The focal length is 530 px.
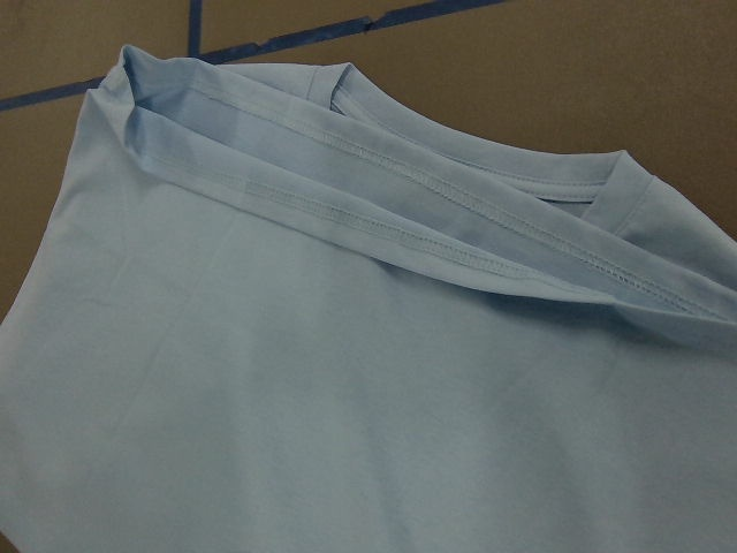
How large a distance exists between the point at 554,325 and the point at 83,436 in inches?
11.24

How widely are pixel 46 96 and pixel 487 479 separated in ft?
1.310

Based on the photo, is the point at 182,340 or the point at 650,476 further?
the point at 182,340

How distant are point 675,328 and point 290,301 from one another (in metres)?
0.190

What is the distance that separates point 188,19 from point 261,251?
0.178m

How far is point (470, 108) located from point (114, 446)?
0.285 meters

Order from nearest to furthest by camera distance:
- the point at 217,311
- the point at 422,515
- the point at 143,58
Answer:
the point at 422,515, the point at 217,311, the point at 143,58

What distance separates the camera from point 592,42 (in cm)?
27.2

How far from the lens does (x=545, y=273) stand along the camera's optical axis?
0.258m

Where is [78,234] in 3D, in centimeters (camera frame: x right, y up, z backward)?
(-19.4, 2.7, -35.5)

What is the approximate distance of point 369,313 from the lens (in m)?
0.283

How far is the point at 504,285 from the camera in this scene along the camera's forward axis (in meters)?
0.264

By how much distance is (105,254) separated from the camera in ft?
1.137

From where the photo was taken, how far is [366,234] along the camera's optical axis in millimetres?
289

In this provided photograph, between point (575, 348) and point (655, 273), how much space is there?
49mm

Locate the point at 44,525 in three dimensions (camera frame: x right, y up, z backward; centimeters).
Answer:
(-20.1, -15.5, -32.7)

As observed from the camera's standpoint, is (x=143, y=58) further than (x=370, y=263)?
Yes

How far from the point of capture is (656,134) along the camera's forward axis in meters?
0.255

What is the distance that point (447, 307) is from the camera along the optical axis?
10.81 inches

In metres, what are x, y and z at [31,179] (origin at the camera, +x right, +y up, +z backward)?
(-0.244, 0.069, -0.384)

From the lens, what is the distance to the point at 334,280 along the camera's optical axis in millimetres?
292

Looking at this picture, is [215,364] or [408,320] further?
[215,364]

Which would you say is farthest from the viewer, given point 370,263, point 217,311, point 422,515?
point 217,311
